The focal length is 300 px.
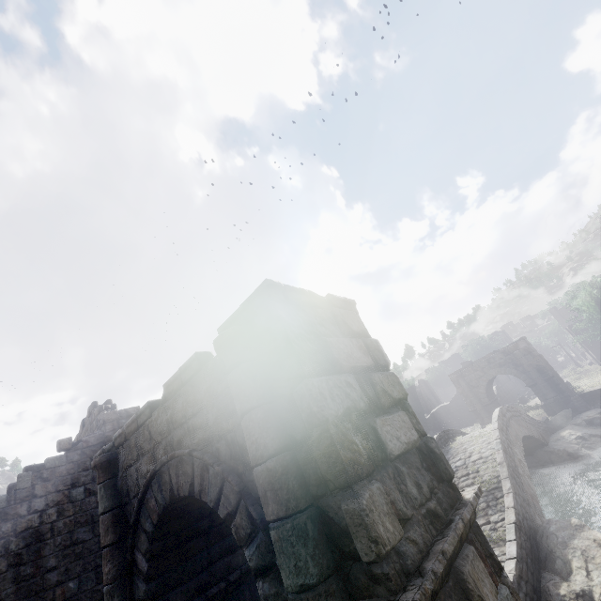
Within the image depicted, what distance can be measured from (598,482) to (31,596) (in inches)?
952

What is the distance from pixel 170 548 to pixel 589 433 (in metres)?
23.6

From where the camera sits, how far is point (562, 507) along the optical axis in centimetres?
1512

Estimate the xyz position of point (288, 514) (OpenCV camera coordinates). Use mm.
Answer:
(-132, 2397, 3371)

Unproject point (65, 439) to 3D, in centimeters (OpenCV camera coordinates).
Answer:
(-843, 500, 1077)

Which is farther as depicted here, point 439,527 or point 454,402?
point 454,402

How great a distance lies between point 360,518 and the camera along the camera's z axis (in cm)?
309

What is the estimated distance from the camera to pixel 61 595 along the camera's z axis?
8.74 meters

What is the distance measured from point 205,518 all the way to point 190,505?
79 cm

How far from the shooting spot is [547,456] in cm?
1752

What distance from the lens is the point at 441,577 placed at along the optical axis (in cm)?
325

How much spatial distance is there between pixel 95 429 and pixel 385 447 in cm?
1449

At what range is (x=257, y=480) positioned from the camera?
3.73m

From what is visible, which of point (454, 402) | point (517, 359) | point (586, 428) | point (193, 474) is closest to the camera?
point (193, 474)

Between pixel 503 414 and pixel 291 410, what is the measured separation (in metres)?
16.9

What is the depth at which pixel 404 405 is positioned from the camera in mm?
5184

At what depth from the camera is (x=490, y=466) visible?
13164 millimetres

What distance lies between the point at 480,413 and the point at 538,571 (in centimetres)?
2260

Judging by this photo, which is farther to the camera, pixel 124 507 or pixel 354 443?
pixel 124 507

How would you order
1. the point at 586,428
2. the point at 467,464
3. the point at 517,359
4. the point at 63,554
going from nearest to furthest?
the point at 63,554 < the point at 467,464 < the point at 586,428 < the point at 517,359

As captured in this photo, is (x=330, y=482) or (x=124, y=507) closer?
(x=330, y=482)

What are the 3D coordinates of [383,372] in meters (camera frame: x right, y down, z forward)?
(1.48, 1.28, 5.34)

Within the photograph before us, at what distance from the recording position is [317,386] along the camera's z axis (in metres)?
3.69
